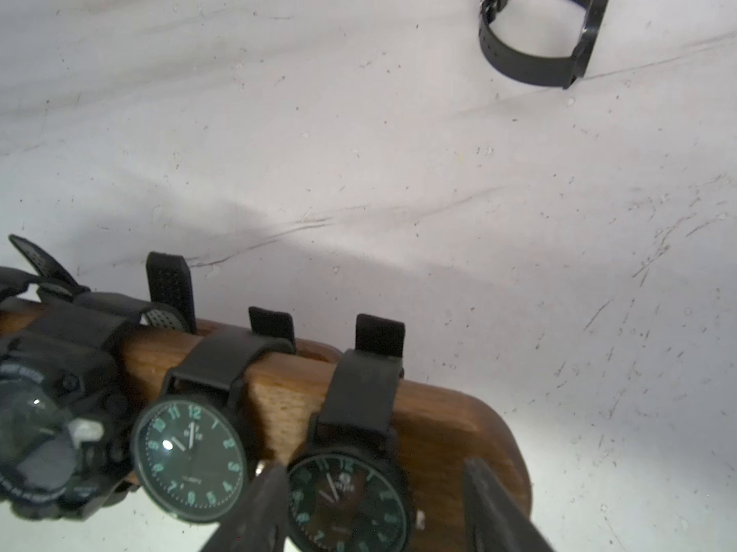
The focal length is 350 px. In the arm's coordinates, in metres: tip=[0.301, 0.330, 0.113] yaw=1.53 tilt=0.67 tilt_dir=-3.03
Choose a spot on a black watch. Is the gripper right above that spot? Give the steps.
Black watch: pixel (51, 416)
Spot straight below the gripper: (372, 479)
Gap right in the picture ≈ -0.098 m
Gap up in the picture ≈ 0.013 m
Picture right, in the arm's axes = (cos(yaw), sin(yaw)) = (cos(1.53), sin(1.53)) = (0.041, 0.999)
Picture up, in the arm's axes = (-sin(yaw), cos(yaw)) = (-0.999, 0.041)
Move = gap right * picture right + gap up * picture up = -0.098 * (0.041, 0.999) + 0.013 * (-0.999, 0.041) = (-0.017, -0.097) m
Target = tip + move = (0.301, 0.330) + (-0.017, -0.097) = (0.284, 0.233) m
Distance to move = sqrt((-0.017)^2 + (-0.097)^2) = 0.098 m
Lined up (within 0.02 m)? 0.098 >= 0.02, so no
